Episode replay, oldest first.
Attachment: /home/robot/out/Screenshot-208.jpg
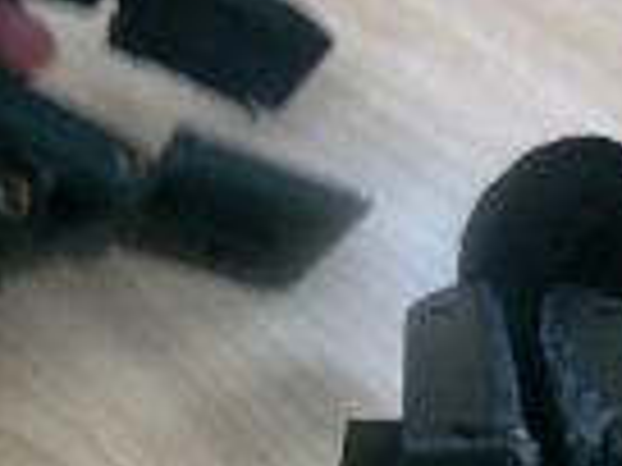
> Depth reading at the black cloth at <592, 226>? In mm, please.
141 millimetres.
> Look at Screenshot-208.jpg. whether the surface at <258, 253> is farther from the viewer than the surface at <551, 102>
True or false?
False.
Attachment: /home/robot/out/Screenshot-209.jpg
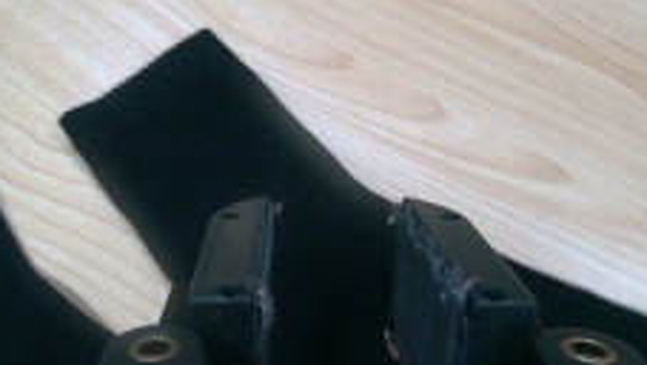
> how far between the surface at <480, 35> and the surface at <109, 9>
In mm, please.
155 millimetres.
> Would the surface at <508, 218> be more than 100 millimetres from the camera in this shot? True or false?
True.
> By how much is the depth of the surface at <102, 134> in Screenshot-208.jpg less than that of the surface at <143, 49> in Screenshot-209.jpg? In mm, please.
100 millimetres.
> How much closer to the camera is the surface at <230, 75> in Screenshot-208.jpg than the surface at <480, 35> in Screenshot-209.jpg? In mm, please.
48 millimetres.
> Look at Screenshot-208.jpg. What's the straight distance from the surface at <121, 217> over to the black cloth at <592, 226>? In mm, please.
70 millimetres.
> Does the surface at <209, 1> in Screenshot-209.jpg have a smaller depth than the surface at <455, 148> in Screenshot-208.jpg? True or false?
False.
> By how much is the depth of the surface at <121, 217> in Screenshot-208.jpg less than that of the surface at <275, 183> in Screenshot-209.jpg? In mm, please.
70 millimetres.
